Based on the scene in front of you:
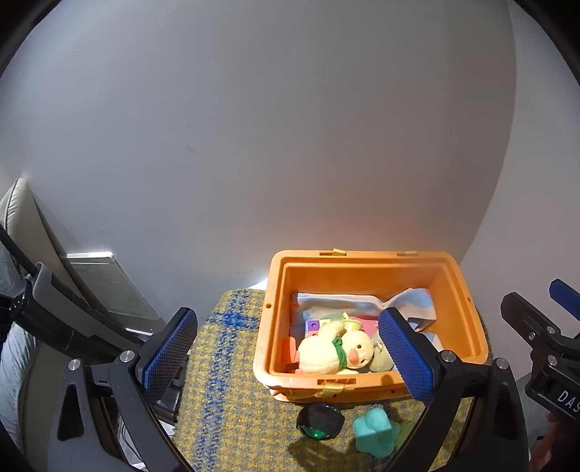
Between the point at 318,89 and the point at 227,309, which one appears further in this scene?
the point at 227,309

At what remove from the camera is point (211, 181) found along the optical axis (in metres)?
0.298

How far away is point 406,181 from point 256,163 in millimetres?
218

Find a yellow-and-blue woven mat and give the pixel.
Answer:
[224,399]

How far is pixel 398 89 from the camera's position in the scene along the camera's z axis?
0.674 ft

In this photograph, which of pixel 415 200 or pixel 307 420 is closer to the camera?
pixel 307 420

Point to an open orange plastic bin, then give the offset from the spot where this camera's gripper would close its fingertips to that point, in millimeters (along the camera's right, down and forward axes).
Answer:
[373,259], offset (123, -10, 177)

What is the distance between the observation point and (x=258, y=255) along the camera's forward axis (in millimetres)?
396

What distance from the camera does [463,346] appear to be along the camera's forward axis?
0.206m

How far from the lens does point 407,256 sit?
30.3 cm

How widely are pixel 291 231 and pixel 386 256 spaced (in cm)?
15.6

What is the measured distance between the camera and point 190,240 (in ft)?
1.161

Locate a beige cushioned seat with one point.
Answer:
[17, 203]

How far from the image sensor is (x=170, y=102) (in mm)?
213

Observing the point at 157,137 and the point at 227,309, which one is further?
the point at 227,309

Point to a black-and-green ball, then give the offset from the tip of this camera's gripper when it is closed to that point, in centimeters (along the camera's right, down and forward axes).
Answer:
(320,420), offset (4.1, 19.3, 8.5)

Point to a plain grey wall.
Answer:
[272,127]

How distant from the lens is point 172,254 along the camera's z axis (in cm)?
36.8

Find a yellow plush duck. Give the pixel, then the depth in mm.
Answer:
[336,350], 260 mm

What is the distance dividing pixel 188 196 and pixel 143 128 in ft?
0.415

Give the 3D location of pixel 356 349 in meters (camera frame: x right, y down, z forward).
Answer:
(0.088, 0.140, 0.260)

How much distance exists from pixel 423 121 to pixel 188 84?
30.3 cm

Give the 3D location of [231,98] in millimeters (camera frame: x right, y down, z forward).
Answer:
(-71, -176, 225)
